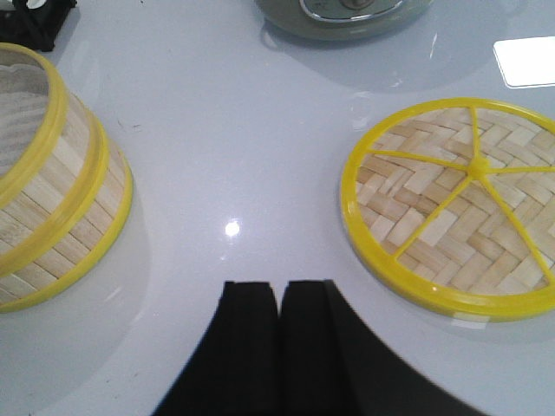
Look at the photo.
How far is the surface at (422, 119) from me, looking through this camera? 41.6 cm
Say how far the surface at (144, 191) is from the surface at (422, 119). 29.0 cm
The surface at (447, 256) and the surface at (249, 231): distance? 17.2 cm
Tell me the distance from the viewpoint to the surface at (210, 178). 44.4 cm
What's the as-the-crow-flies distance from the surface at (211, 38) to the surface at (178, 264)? 33.2 cm
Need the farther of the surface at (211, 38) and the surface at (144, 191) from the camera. the surface at (211, 38)
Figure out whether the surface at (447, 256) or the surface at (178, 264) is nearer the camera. the surface at (447, 256)
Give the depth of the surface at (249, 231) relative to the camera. 40.1 cm
